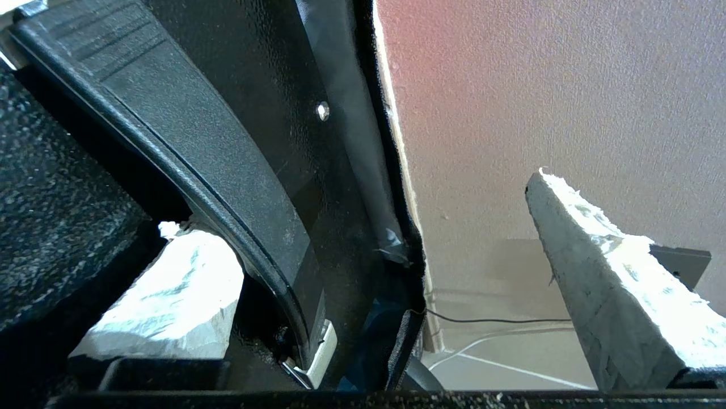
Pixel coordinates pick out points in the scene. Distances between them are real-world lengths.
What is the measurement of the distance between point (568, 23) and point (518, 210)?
24.3cm

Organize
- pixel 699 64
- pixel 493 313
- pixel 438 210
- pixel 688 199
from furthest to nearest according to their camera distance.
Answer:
pixel 493 313 → pixel 438 210 → pixel 688 199 → pixel 699 64

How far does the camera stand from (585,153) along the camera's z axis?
39.2 cm

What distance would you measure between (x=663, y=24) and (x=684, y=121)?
0.094m

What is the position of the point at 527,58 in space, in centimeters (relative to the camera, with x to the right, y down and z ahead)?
(15.8, -14.3, 35.2)

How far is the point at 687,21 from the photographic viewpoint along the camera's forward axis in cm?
27.9

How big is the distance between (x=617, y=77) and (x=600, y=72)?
1.5 centimetres

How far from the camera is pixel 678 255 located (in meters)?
0.418

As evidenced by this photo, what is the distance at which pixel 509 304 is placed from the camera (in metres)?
0.665

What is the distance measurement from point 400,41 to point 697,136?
0.296m

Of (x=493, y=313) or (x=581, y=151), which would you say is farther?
(x=493, y=313)

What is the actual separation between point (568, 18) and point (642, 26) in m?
0.056

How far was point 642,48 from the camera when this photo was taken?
303 mm

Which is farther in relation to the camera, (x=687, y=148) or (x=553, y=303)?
(x=553, y=303)

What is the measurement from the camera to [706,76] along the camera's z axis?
0.296 meters

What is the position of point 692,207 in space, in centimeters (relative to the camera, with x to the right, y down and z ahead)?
(34.2, 0.2, 37.6)

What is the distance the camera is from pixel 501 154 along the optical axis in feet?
1.453

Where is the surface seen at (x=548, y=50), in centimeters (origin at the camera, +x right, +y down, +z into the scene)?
(17.1, -14.5, 33.9)

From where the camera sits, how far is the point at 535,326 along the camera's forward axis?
0.675 meters

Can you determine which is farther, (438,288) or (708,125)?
(438,288)

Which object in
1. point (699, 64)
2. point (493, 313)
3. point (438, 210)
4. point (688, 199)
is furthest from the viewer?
point (493, 313)

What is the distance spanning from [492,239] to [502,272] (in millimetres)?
84

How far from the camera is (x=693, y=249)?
40.7 centimetres
